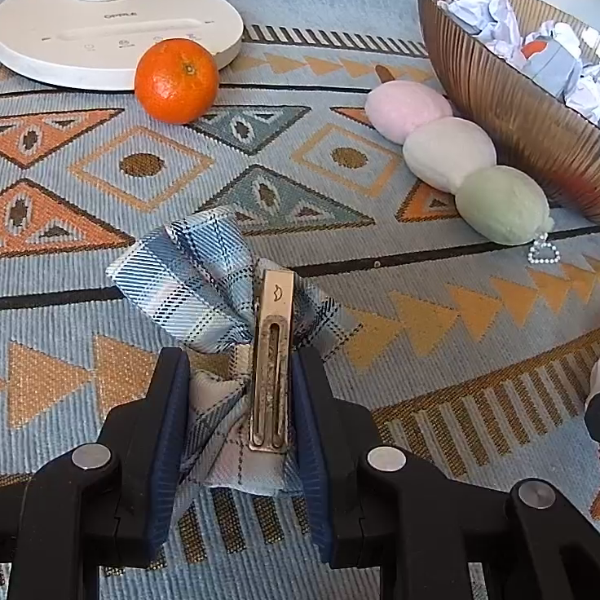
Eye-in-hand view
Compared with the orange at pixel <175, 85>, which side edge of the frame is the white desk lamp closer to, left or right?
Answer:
left
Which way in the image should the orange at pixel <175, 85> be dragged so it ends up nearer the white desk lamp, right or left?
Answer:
left
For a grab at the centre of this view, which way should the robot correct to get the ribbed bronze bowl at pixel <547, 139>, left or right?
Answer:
right
